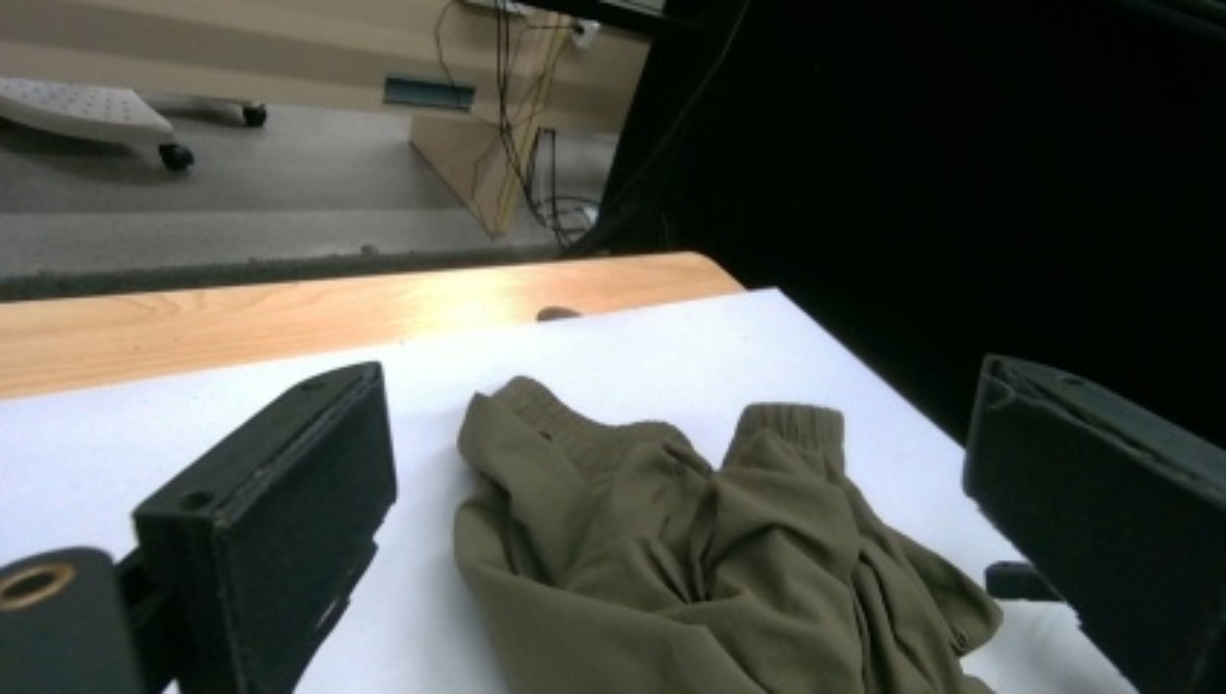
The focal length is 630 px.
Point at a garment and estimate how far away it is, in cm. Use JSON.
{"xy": [666, 573], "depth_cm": 23.0}
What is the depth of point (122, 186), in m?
1.385
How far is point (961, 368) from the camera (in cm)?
117.0
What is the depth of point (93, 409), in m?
0.287
